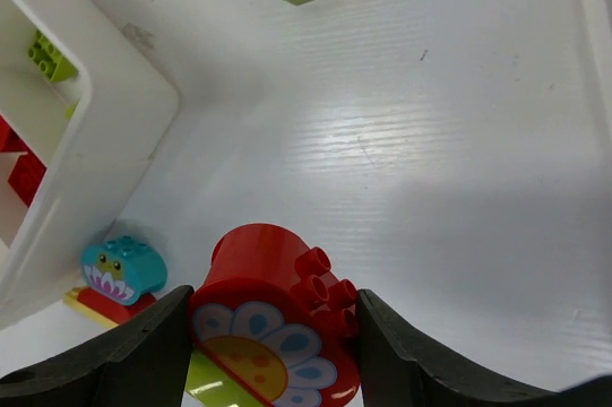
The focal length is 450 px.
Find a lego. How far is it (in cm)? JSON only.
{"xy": [273, 318], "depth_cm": 12.7}
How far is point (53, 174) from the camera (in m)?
0.255
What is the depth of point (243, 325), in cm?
13.0
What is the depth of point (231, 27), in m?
0.288
